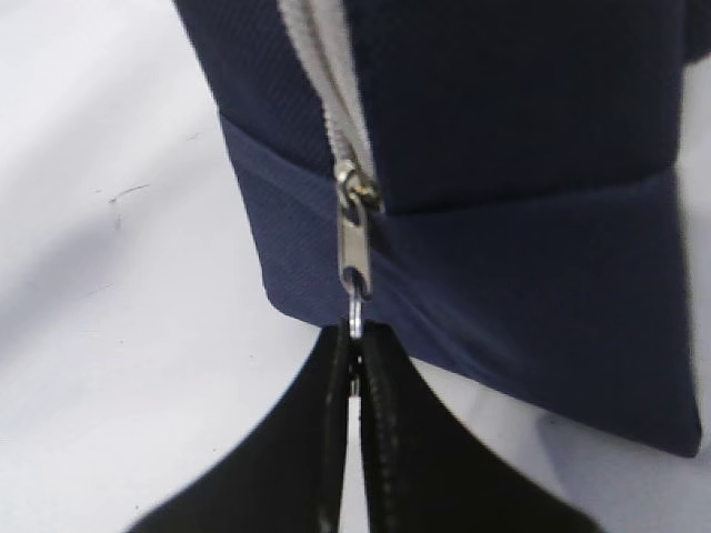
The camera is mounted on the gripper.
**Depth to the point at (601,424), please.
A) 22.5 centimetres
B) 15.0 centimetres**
B

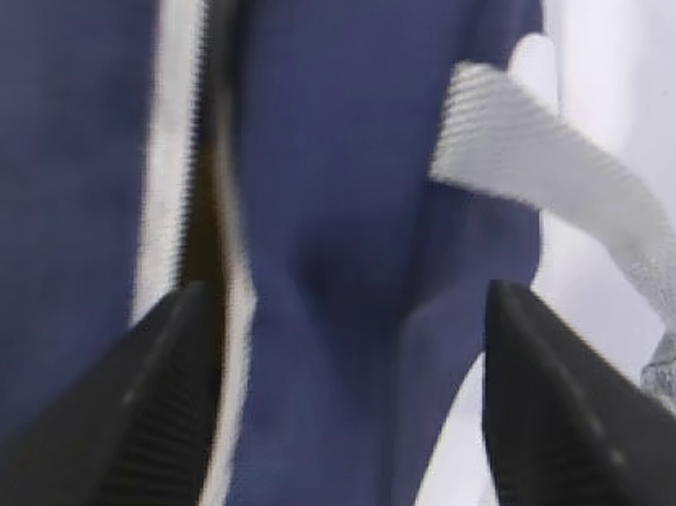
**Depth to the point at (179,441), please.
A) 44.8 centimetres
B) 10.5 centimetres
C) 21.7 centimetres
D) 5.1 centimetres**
B

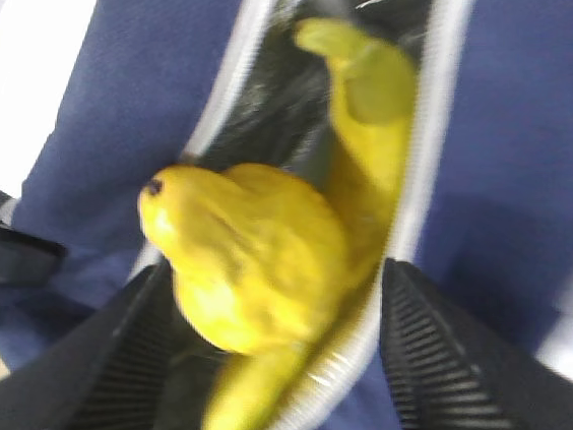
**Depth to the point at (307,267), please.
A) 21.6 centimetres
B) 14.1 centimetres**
B

